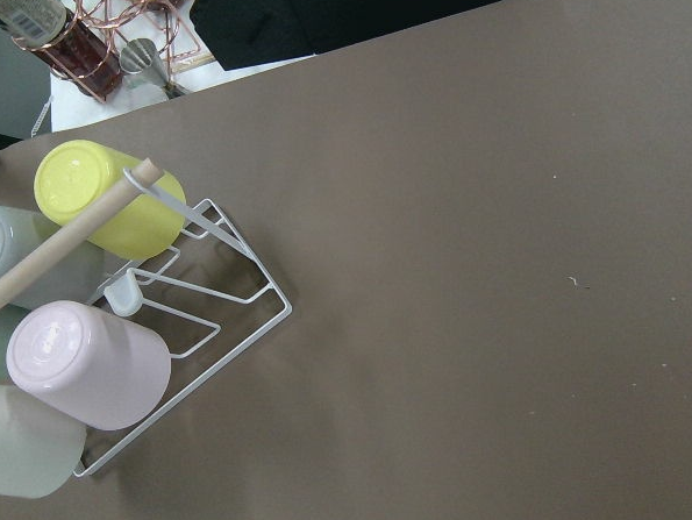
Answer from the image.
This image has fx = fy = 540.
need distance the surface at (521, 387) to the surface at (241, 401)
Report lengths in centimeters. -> 20.7cm
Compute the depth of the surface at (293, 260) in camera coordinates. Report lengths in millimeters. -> 430mm
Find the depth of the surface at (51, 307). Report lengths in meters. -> 0.290m
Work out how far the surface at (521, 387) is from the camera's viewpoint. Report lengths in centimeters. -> 37.6cm
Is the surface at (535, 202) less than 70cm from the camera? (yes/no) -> yes
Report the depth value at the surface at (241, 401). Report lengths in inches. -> 16.3in
